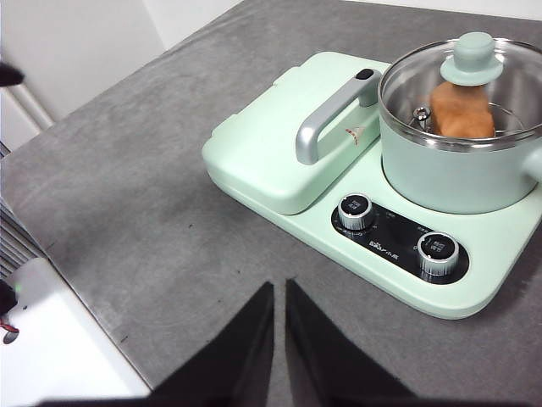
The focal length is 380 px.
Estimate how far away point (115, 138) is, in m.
0.709
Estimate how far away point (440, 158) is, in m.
0.320
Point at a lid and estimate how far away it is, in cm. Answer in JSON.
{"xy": [517, 61], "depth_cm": 35.5}
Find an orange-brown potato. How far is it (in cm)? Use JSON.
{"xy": [460, 108], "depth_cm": 33.6}
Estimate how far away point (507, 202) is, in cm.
35.0
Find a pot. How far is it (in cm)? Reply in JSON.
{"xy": [446, 174], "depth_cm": 33.0}
